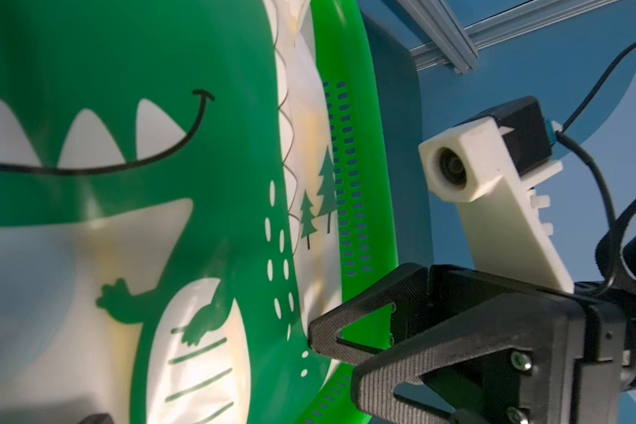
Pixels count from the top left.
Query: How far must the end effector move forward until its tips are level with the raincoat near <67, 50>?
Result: 0.030 m
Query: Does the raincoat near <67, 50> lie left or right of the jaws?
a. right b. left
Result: b.
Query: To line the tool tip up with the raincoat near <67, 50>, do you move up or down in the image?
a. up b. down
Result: a.
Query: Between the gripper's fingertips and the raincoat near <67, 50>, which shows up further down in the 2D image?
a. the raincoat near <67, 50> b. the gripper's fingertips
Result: b.
